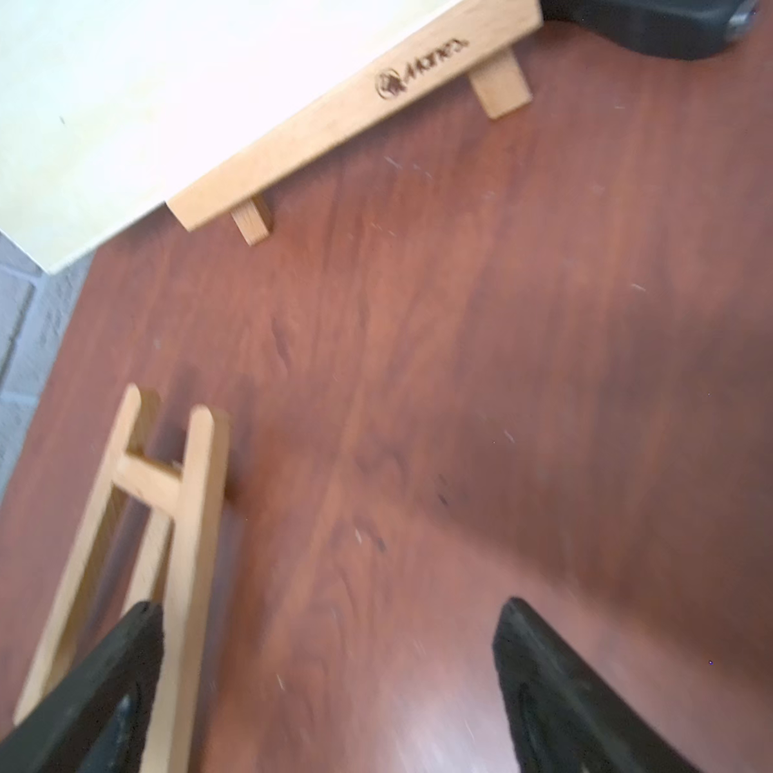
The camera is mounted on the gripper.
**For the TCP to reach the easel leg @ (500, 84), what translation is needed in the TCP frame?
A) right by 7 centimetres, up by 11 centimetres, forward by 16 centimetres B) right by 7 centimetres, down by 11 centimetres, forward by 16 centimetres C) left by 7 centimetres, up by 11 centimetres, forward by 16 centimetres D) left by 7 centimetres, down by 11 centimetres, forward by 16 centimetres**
A) right by 7 centimetres, up by 11 centimetres, forward by 16 centimetres

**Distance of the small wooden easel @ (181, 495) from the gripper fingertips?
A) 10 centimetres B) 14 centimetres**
B) 14 centimetres

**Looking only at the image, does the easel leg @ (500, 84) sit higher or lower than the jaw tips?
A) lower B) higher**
B) higher

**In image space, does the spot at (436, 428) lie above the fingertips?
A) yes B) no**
A) yes

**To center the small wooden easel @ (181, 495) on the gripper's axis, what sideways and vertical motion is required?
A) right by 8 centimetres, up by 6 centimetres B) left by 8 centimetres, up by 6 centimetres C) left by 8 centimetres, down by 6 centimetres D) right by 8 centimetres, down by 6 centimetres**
C) left by 8 centimetres, down by 6 centimetres

